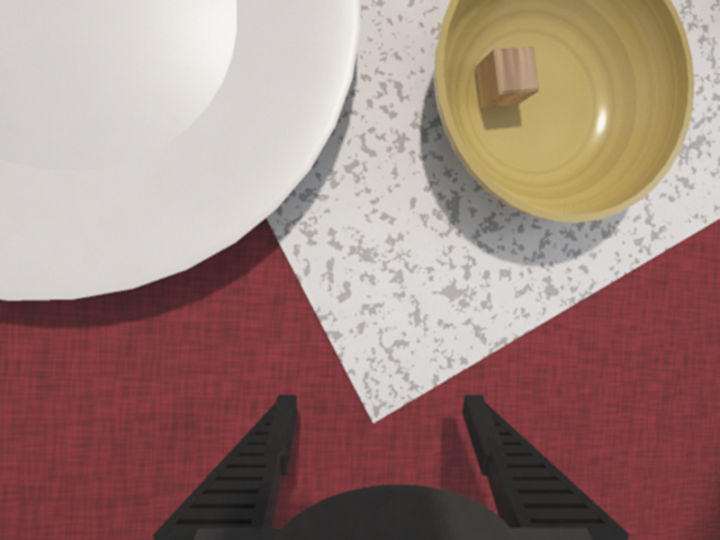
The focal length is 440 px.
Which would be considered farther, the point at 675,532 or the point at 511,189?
the point at 675,532

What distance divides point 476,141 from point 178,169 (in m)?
0.128

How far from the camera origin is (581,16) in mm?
201

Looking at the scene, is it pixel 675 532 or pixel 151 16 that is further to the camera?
pixel 675 532

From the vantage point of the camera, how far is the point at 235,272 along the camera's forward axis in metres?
0.187

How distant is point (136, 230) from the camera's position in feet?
0.539

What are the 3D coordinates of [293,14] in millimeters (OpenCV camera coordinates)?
(-27, -103, 176)

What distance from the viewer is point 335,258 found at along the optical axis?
0.193 metres

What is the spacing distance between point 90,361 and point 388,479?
13.8 centimetres

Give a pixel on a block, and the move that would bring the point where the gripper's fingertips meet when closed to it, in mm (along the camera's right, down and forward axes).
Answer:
(506,77), offset (53, -132, 12)

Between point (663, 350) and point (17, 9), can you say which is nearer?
point (17, 9)

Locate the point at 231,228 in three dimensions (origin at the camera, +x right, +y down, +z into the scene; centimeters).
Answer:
(-4.8, -1.5, 16.4)

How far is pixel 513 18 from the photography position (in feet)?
0.652

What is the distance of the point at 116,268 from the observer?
159 mm

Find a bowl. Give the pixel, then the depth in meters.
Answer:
(581, 108), 0.210 meters

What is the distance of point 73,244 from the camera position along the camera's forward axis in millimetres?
160

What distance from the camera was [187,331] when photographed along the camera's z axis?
0.184m

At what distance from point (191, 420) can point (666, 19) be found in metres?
0.264

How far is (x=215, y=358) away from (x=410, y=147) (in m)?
0.126
